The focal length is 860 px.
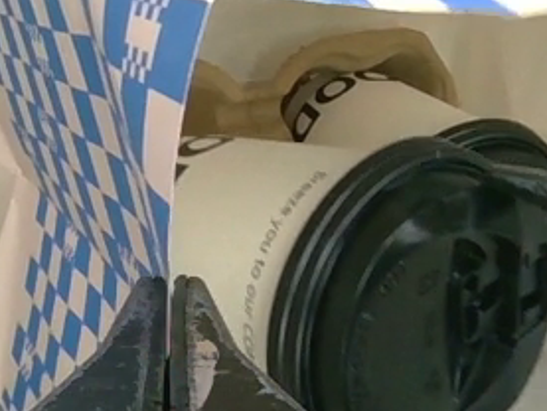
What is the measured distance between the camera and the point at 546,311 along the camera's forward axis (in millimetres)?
234

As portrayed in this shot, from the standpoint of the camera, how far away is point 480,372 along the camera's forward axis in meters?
0.226

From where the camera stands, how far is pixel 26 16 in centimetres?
17.4

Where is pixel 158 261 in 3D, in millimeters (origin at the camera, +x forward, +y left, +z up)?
(144, 20, -10)

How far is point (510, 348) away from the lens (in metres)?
0.229

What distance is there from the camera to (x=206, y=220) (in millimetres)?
217

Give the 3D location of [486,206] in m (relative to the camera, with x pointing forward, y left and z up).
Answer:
(0.213, -0.051, 0.000)

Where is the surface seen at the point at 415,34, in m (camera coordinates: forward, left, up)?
(0.376, -0.060, 0.074)

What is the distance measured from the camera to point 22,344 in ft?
0.785

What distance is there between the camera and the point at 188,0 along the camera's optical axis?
11.9 cm

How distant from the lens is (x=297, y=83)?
363 millimetres

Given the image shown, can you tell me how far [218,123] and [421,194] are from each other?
164 millimetres

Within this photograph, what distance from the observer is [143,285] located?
137mm

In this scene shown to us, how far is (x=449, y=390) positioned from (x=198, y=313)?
0.381ft
